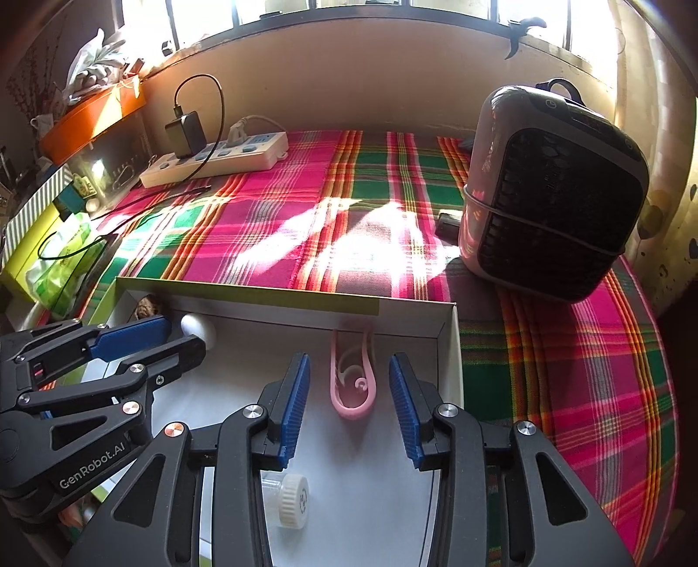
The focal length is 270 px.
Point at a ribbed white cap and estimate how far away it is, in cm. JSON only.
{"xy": [294, 493], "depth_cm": 8.4}
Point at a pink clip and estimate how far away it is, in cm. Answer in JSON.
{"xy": [352, 400], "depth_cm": 11.9}
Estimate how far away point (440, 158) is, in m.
0.295
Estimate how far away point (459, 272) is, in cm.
17.9
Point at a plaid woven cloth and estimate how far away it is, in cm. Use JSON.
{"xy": [343, 215], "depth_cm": 22.2}
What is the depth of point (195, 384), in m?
0.138
